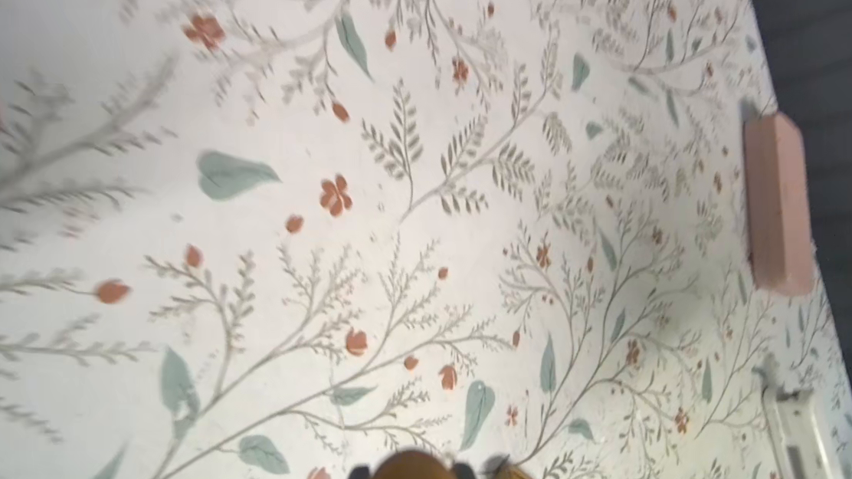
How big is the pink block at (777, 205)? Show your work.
Real span ≈ 16.1 cm
Edges: (769, 116), (785, 294)
Apparent span = √((785 − 769)² + (294 − 116)²) = 179 px
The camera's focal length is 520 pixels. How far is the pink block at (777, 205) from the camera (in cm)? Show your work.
Depth = focal length × real span ÷ apparent span = 520 × 16.1 ÷ 179 = 46.8 cm
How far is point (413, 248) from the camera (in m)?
0.25
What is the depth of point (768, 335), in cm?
48.5
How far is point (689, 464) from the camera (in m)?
0.37
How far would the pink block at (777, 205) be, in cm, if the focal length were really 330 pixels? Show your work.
Depth = focal length × real span ÷ apparent span = 330 × 16.1 ÷ 179 = 29.7 cm
